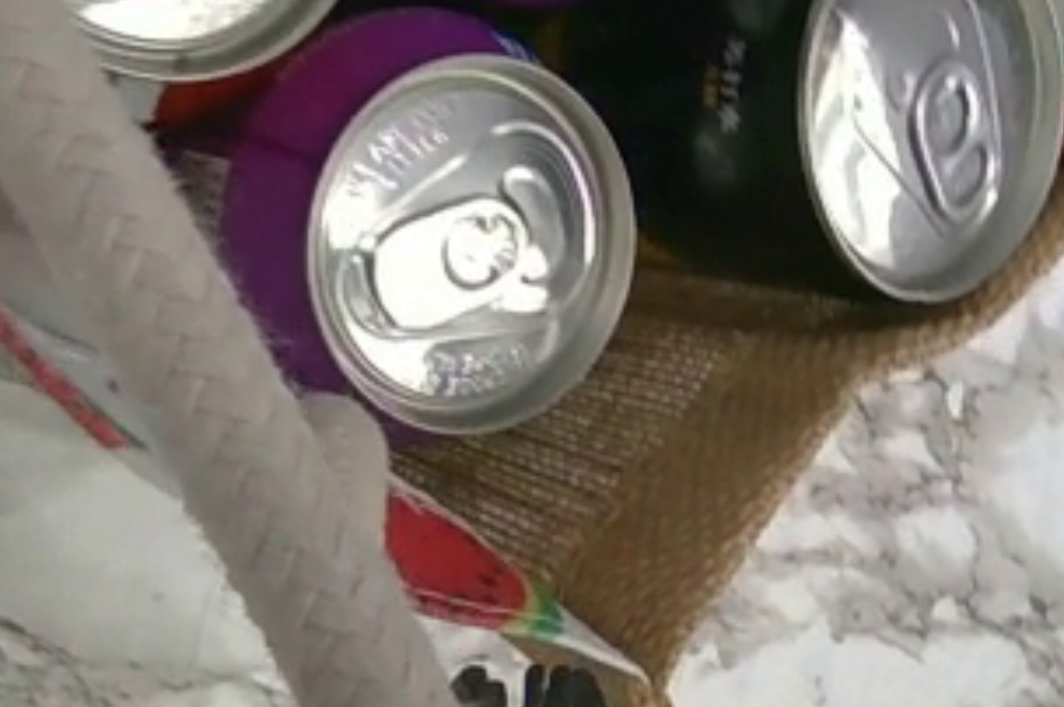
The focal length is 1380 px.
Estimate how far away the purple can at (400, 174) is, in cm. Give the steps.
Real size: about 5.6 cm
Opposite edges: (320, 35), (537, 410)
Apparent size = sqrt((537 - 320)^2 + (410 - 35)^2) = 433 px
Distance from the camera = focal length * real size / apparent size = 1380 * 5.6 / 433 = 17.8 cm
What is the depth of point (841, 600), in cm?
43.5
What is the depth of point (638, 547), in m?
0.195
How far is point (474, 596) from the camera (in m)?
0.176
